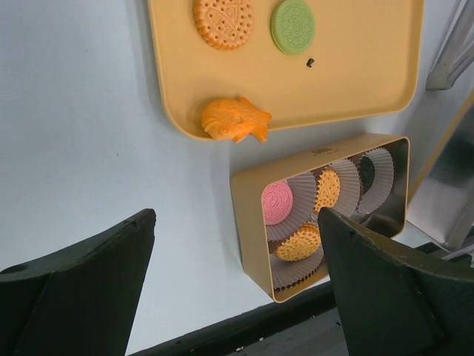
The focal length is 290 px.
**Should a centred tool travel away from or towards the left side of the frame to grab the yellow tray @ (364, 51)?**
away from

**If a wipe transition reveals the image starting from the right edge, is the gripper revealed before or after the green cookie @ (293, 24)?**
after

